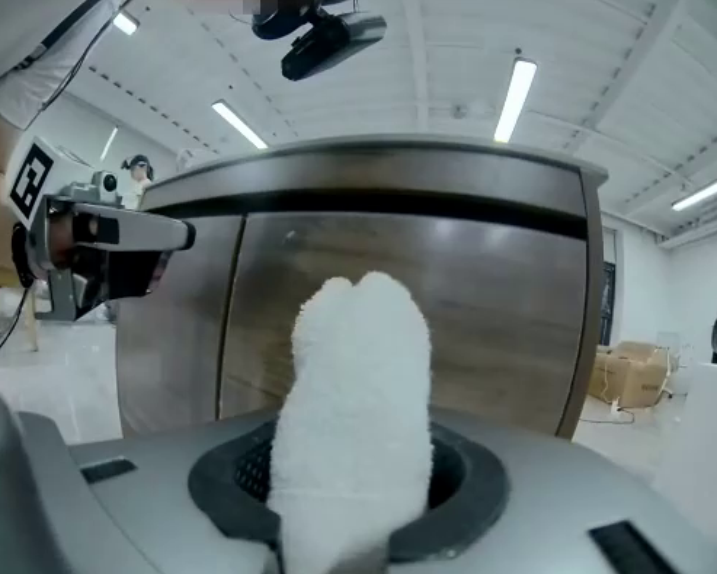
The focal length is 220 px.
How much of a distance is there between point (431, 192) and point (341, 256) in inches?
4.08

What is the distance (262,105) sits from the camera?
2.302 m

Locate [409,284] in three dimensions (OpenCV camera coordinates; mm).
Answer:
(44, -3, 190)

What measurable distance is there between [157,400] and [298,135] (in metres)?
3.837

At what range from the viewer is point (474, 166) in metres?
0.180

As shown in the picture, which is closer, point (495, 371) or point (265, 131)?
point (495, 371)

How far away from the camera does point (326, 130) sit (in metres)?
2.840

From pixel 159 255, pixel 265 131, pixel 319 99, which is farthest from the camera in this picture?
pixel 265 131

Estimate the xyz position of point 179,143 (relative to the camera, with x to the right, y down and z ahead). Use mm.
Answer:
(-3208, -2633, 2860)

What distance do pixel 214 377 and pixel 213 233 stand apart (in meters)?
0.188

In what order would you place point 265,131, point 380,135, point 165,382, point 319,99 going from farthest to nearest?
point 265,131
point 319,99
point 165,382
point 380,135

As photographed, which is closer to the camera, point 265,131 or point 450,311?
point 450,311

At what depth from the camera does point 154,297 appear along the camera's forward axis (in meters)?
0.277

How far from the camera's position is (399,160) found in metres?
0.196

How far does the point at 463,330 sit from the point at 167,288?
39.2 centimetres

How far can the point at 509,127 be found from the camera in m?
1.743

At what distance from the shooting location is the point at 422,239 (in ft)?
0.629

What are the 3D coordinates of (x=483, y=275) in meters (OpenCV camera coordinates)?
(0.106, -0.010, 0.174)

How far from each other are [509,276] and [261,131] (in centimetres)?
399.6

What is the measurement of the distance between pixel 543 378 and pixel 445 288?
11.7cm

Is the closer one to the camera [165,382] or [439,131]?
[165,382]

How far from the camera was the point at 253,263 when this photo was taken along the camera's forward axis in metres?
0.236

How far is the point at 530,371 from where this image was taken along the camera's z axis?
153mm
